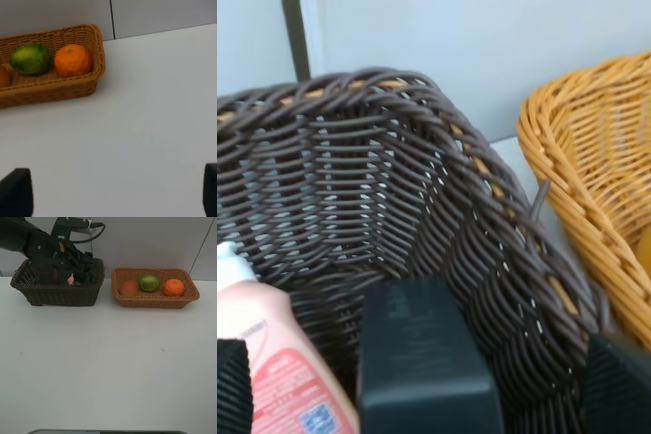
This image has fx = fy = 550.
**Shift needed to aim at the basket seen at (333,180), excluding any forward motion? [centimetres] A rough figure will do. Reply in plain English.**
Adjust 3 cm to the left and 0 cm up.

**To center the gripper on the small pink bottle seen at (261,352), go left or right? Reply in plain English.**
The answer is left.

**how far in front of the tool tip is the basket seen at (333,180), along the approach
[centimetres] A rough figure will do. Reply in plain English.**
About 12 cm, forward only.

